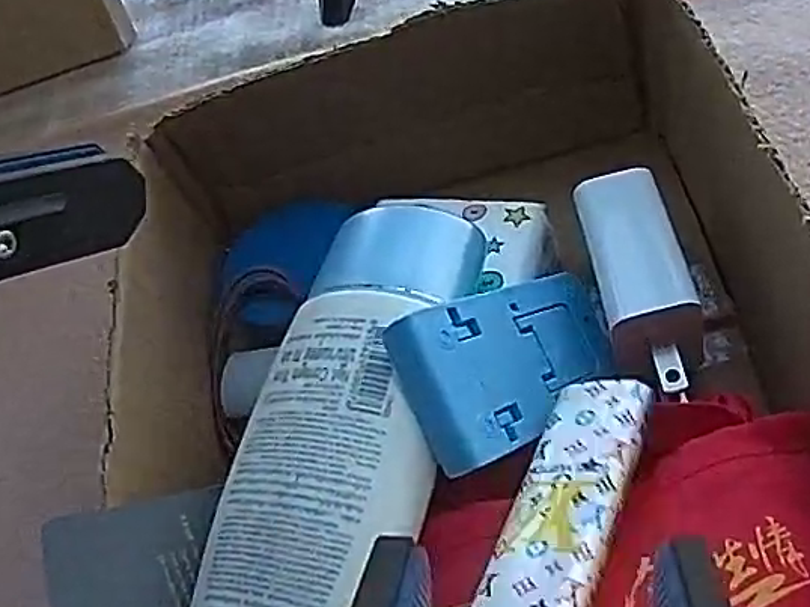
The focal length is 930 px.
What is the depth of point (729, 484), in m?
0.185
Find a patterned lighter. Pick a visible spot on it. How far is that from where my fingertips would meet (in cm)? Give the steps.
Where the fingertips would meet: pixel (545, 582), depth: about 12.9 cm
Patterned lighter: pixel (557, 544), depth: about 16.8 cm
Ahead = object depth - fingertip depth = 16.8 - 12.9 = 3.9 cm
Right of the fingertips: about 0.3 cm
Down from the fingertips: about 0.4 cm
Straight-line distance = sqrt(ahead^2 + right^2 + down^2) = sqrt(3.9^2 + 0.3^2 + 0.4^2) = 3.9 cm
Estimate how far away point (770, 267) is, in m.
0.225
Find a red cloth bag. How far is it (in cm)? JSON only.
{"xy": [776, 594], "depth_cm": 16.5}
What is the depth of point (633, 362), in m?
0.228
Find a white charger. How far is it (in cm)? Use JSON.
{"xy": [640, 270], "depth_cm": 22.6}
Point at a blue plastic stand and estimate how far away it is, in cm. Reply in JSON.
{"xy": [490, 375], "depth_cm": 20.3}
